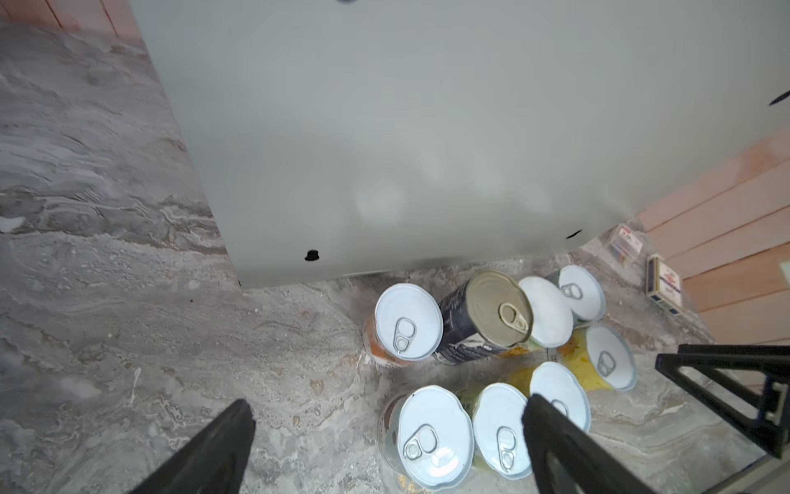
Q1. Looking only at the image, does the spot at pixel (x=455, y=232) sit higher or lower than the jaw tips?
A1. higher

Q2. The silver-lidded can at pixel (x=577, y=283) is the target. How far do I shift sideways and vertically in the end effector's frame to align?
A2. right by 26.5 centimetres, down by 11.6 centimetres

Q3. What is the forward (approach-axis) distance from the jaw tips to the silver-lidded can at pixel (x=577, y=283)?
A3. approximately 25.8 centimetres

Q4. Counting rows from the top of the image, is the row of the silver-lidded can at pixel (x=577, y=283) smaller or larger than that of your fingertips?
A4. smaller

